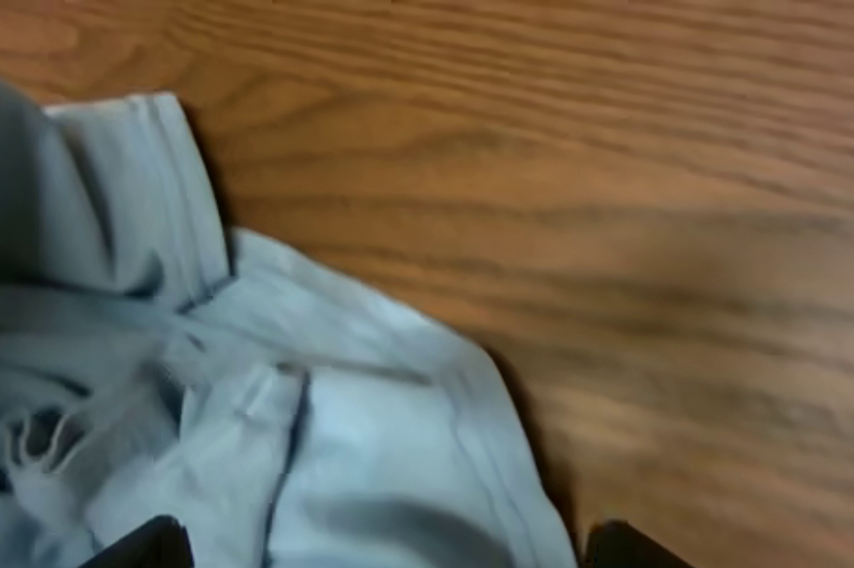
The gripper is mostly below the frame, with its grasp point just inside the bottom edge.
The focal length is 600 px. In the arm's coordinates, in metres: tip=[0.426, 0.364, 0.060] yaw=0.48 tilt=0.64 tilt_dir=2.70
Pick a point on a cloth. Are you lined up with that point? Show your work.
Cloth: pixel (80, 372)
Spot straight below the gripper: (490, 483)
Gap right in the image ≈ -0.133 m
Gap up in the image ≈ 0.028 m
Image right, in the arm's axes = (cos(yaw), sin(yaw)) = (cos(0.48), sin(0.48)) = (0.887, 0.462)
Image up, in the arm's axes = (-sin(yaw), cos(yaw)) = (-0.462, 0.887)
Move = gap right * image right + gap up * image up = -0.133 * (0.887, 0.462) + 0.028 * (-0.462, 0.887) = (-0.131, -0.037) m
Target = tip + move = (0.426, 0.364) + (-0.131, -0.037) = (0.295, 0.327) m
Length of the move = sqrt((-0.131)^2 + (-0.037)^2) = 0.136 m
Lined up (within 0.02 m)? 0.136 >= 0.02, so no
